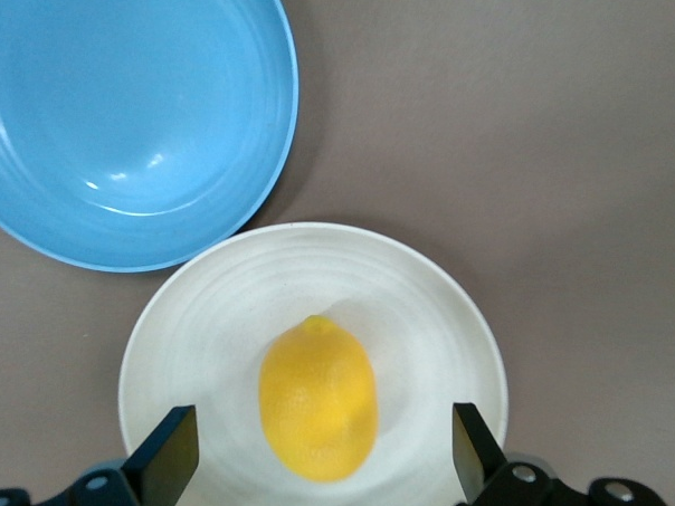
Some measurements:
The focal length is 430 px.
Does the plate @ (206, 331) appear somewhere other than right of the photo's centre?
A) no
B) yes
B)
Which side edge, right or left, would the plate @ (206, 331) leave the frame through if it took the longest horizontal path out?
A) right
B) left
A)
